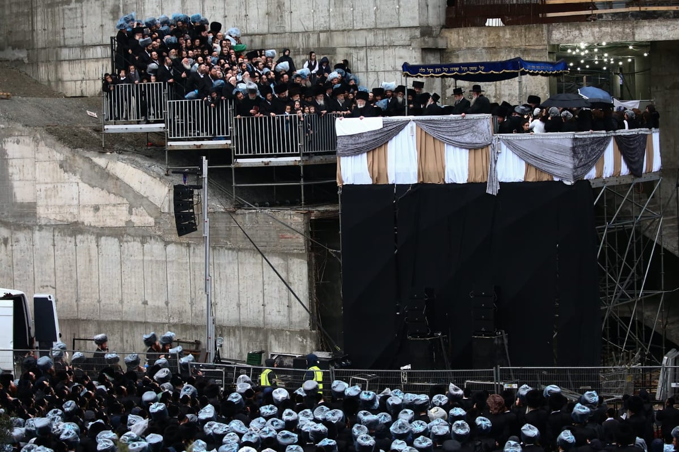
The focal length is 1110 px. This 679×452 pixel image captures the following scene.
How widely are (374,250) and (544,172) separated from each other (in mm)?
3416

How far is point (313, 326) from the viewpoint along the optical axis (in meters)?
22.2

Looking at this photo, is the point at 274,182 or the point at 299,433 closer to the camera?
the point at 299,433

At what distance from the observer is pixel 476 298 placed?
19531mm

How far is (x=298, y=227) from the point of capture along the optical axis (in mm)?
22141

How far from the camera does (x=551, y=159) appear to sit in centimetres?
1994

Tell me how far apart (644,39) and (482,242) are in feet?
26.2

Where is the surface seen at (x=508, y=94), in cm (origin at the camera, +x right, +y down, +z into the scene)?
(392, -306, 2566)

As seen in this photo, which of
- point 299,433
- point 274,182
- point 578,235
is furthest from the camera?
point 274,182

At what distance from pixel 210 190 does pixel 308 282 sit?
128 inches

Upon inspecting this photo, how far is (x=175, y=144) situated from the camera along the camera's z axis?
76.4 ft

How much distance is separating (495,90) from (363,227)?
21.9ft

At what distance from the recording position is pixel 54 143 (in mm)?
23875

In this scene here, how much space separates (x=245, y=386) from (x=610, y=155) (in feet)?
28.2

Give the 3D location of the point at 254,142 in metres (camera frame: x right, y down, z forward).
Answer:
(-1.73, -1.71, 22.72)

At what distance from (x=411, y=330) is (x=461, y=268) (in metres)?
1.56

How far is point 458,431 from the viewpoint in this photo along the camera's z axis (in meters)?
13.4

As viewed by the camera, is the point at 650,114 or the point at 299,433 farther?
the point at 650,114

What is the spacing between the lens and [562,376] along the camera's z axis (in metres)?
18.1

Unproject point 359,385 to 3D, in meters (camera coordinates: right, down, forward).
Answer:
(0.31, 2.50, 17.36)

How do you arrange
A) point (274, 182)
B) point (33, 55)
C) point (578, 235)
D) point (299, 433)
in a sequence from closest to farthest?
point (299, 433), point (578, 235), point (274, 182), point (33, 55)

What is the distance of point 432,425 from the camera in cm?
1363
